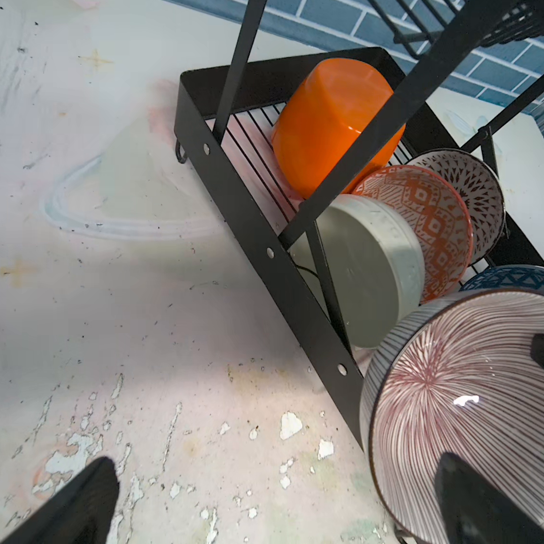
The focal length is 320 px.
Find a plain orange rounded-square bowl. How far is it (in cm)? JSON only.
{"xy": [344, 91], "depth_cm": 26.0}
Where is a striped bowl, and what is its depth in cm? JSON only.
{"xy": [457, 391], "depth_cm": 16.8}
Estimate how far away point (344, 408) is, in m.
0.253
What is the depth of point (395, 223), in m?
0.212
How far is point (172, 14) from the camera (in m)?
0.386
